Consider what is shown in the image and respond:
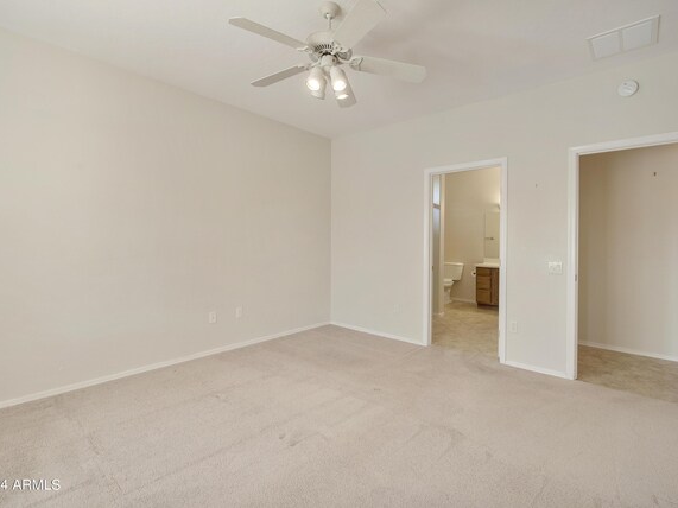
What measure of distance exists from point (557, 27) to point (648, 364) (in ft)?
10.5

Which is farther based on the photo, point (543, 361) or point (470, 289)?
point (470, 289)

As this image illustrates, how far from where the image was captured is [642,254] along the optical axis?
3.63 metres

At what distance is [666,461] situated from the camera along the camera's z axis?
1.88 meters

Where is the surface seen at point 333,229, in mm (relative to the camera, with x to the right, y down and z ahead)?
(-77, -353, 5130)

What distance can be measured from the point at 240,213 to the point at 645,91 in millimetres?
3880

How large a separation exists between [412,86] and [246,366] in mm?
3084

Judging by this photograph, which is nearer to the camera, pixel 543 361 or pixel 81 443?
pixel 81 443

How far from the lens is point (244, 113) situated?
4.05 meters

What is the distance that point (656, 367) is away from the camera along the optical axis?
3255mm

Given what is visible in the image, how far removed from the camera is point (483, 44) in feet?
8.39

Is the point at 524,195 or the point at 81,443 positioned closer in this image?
the point at 81,443

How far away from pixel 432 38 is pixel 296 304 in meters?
3.35

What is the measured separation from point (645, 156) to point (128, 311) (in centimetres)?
537

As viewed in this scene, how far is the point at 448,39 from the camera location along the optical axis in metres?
2.51

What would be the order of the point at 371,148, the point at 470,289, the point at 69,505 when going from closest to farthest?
the point at 69,505 → the point at 371,148 → the point at 470,289

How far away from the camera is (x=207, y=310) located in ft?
12.5

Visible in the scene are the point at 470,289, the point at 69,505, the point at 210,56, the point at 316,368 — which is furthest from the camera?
the point at 470,289

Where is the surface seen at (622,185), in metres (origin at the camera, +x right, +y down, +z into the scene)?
(3.12, -0.75, 3.75)

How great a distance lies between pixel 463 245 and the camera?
279 inches

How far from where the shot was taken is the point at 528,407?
8.30 ft

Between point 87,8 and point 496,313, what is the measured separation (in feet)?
19.8

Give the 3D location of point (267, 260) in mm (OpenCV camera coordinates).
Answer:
(-859, 79, 4350)
